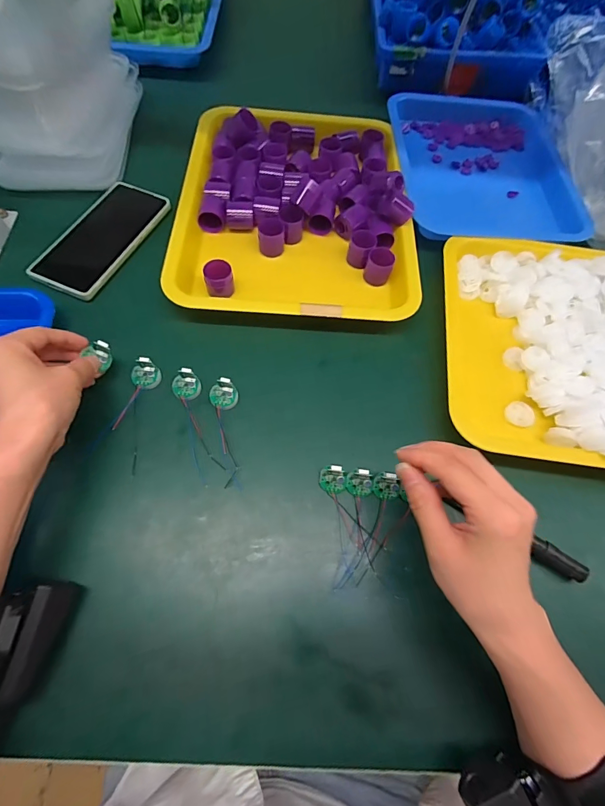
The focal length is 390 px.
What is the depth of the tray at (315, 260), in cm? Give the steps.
Edges: (162, 264), (419, 264)
True size ≈ 29.8 cm
Size in the image = 419 − 162 = 257 px
Depth = focal length × true size ÷ size in the image = 390 × 29.8 ÷ 257 = 45.2 cm
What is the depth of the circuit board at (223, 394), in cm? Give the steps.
Edges: (223, 376), (223, 411)
True size ≈ 3.2 cm
Size in the image = 411 − 376 = 35 px
Depth = focal length × true size ÷ size in the image = 390 × 3.2 ÷ 35 = 35.7 cm
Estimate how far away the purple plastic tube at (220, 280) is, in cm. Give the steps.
Edges: (218, 259), (218, 297)
True size ≈ 4.0 cm
Size in the image = 297 − 259 = 38 px
Depth = focal length × true size ÷ size in the image = 390 × 4.0 ÷ 38 = 41.1 cm
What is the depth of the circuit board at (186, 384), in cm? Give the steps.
Edges: (186, 367), (186, 401)
True size ≈ 3.1 cm
Size in the image = 401 − 367 = 34 px
Depth = focal length × true size ÷ size in the image = 390 × 3.1 ÷ 34 = 35.6 cm
